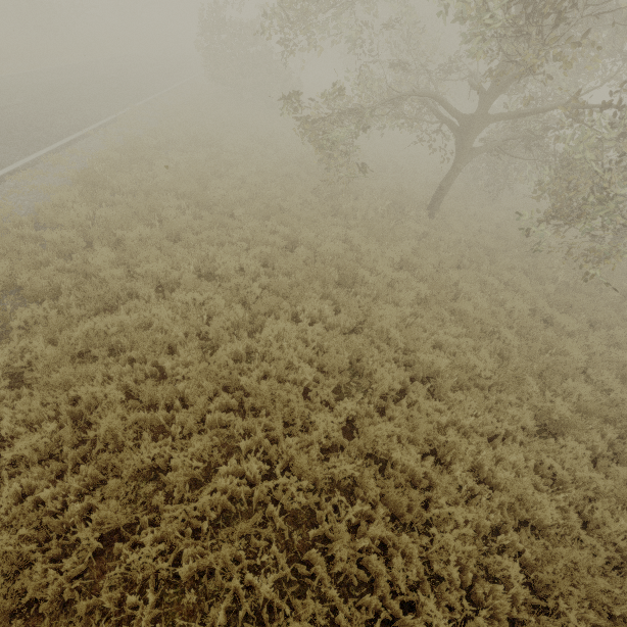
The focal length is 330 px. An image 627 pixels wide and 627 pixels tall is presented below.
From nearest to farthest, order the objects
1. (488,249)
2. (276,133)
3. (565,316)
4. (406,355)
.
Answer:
(406,355)
(565,316)
(488,249)
(276,133)

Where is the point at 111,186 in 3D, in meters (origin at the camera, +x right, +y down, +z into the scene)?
(-6.37, -4.02, 10.17)

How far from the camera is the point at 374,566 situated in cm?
428

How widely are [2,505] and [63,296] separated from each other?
398cm

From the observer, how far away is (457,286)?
32.0 ft

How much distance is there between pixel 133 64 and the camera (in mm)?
26104

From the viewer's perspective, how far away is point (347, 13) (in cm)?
2387

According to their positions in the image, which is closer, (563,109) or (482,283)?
(563,109)

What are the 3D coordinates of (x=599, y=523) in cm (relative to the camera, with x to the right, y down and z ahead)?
(439, 321, 512)

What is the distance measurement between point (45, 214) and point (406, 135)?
23.3 meters

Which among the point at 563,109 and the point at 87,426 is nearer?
the point at 87,426

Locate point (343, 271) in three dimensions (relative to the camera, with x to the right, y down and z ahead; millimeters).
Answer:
(841, -1190, 9140)

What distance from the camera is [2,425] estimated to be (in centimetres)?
443

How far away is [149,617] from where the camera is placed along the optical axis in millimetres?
3499

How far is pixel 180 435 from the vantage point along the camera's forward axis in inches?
199

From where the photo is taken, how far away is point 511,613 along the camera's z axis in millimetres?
4207

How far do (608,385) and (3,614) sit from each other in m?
10.9

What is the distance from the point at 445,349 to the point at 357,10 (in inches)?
1177

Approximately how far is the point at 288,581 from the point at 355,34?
47.0 feet

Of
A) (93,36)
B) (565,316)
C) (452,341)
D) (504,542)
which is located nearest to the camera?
(504,542)

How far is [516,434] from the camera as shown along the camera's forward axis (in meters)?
6.22

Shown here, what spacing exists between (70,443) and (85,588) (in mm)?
1801

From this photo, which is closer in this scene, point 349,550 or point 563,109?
point 349,550
